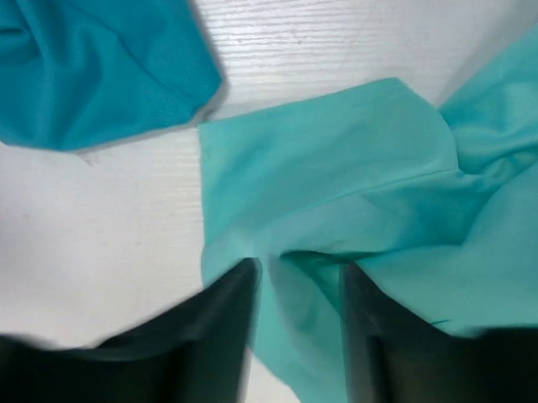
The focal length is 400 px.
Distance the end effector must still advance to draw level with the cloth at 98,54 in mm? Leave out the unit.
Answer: 131
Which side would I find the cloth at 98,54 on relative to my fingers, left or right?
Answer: left
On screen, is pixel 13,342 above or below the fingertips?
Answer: below
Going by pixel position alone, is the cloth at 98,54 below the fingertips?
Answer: no
